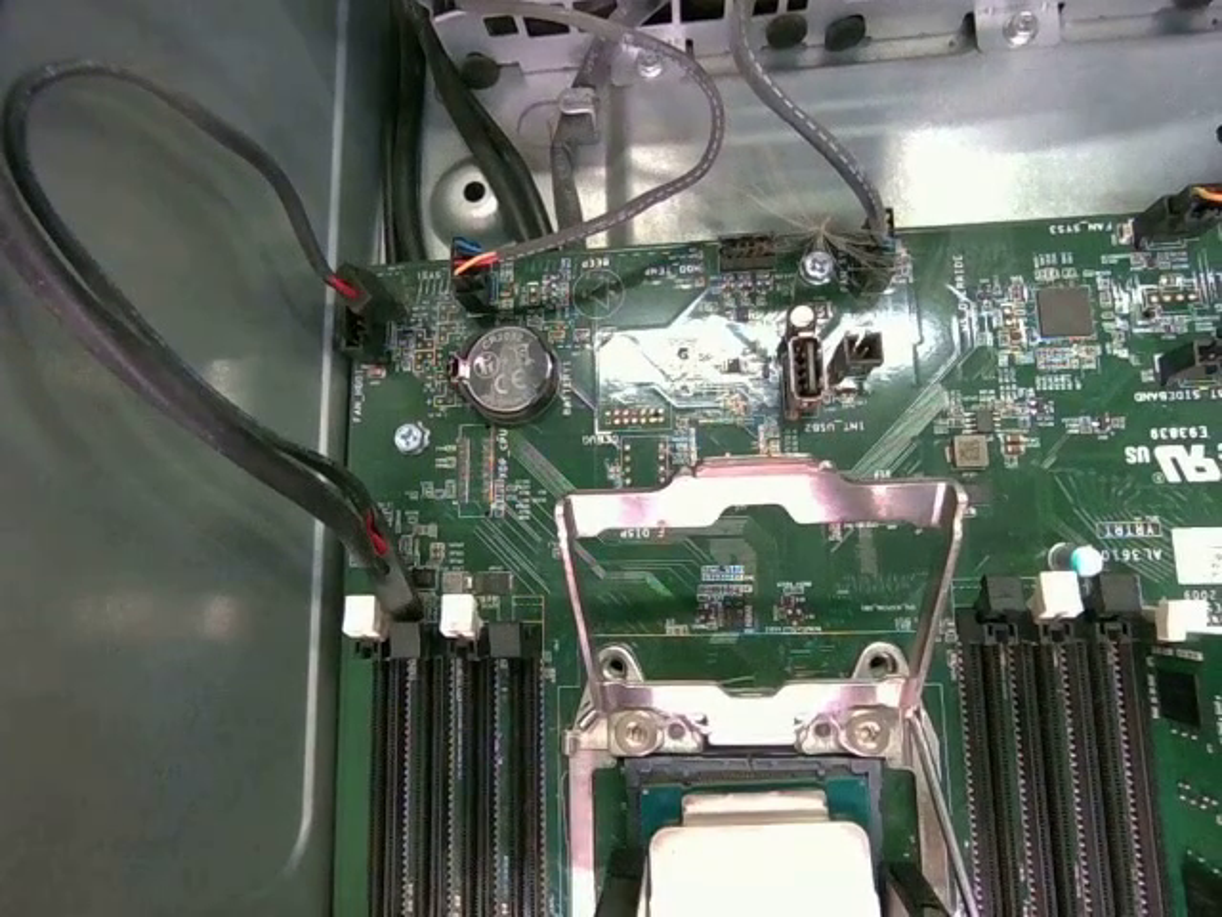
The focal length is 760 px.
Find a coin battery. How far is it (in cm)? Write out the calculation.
Pixel: (510, 369)
Edges: (476, 338), (542, 410)
Apparent size = √((542 − 476)² + (410 − 338)²) = 98 px
True size ≈ 2.2 cm
Depth = focal length × true size ÷ apparent size = 760 × 2.2 ÷ 98 = 17.1 cm
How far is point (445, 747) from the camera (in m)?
0.16
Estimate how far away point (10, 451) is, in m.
0.09
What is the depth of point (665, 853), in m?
0.15
